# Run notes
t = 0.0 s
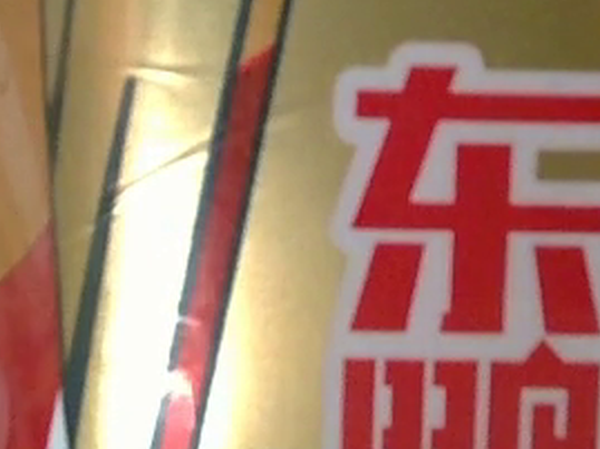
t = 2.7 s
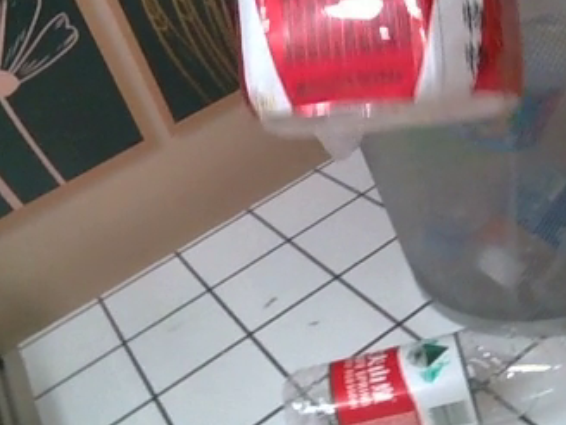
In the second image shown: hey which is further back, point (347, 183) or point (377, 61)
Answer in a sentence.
Of point (347, 183) and point (377, 61), the more remote from the camera is point (347, 183).
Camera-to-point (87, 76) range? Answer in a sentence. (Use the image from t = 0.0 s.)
In camera coordinates, point (87, 76) has a depth of 5.4 centimetres.
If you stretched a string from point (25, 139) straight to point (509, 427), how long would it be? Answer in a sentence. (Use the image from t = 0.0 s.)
Measured point to point, point (25, 139) and point (509, 427) are 3.4 centimetres apart.
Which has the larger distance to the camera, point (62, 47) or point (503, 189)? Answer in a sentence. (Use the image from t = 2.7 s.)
For point (62, 47) versus point (503, 189), the deeper object is point (62, 47).
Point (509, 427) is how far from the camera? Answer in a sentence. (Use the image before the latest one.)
Looking through the camera, point (509, 427) is about 5.1 centimetres away.
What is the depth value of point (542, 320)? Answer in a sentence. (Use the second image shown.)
The camera is separated from point (542, 320) by 50.5 centimetres.
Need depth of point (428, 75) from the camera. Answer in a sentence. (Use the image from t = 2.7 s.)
The photo places point (428, 75) at a depth of 14.6 centimetres.
